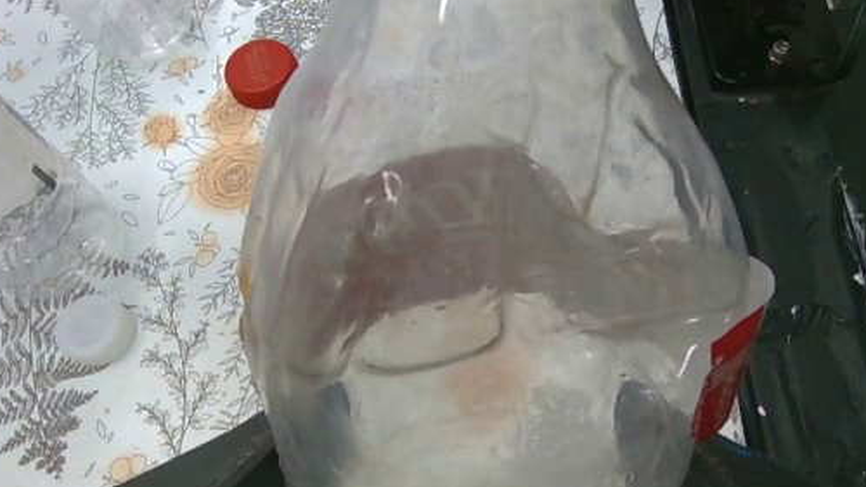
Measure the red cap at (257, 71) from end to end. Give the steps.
Physical size ≈ 4.1 cm
Endpoints: (239, 102), (276, 40)
Size in the image = √((276 − 239)² + (102 − 40)²) = 72 px
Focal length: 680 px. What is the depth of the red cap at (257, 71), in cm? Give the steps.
Distance from the camera = focal length × physical size ÷ size in the image = 680 × 4.1 ÷ 72 = 38.7 cm
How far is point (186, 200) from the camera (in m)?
0.35
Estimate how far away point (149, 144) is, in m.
0.36
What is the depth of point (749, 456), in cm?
9.9
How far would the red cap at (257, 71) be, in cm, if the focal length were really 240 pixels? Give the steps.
Distance from the camera = focal length × physical size ÷ size in the image = 240 × 4.1 ÷ 72 = 13.7 cm
